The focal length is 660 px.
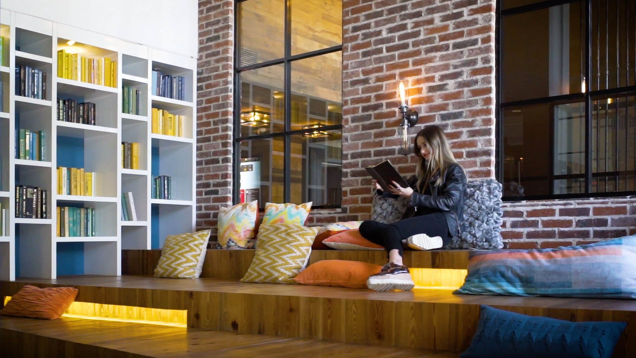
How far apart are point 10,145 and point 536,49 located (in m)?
3.83

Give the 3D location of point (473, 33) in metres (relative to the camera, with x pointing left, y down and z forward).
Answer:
(-1.08, -1.01, 4.61)

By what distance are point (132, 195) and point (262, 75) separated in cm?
159

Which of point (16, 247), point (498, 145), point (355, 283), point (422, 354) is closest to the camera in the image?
point (422, 354)

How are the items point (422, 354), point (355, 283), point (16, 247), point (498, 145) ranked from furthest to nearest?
point (16, 247) > point (498, 145) > point (355, 283) > point (422, 354)

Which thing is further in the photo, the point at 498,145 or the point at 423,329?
the point at 498,145

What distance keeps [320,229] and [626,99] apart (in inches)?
85.3

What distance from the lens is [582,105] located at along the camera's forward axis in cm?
427

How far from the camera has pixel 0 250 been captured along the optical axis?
4957 millimetres

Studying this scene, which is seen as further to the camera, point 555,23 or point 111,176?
point 111,176

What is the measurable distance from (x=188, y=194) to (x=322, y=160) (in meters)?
1.45

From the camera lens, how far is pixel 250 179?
612 cm

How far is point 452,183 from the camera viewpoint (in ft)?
13.6

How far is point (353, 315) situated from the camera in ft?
10.3

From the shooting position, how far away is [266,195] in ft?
19.6

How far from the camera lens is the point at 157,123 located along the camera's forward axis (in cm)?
599

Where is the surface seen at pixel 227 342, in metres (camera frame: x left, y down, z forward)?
(0.44, 0.79, 3.21)

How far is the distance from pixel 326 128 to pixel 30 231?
253 centimetres

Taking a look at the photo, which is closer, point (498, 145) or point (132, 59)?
point (498, 145)

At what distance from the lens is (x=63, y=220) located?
532cm

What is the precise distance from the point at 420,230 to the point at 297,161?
6.51 ft

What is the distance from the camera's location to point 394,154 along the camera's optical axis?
5.00 meters

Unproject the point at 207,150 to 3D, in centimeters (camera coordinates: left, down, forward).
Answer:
(105, -28, 630)
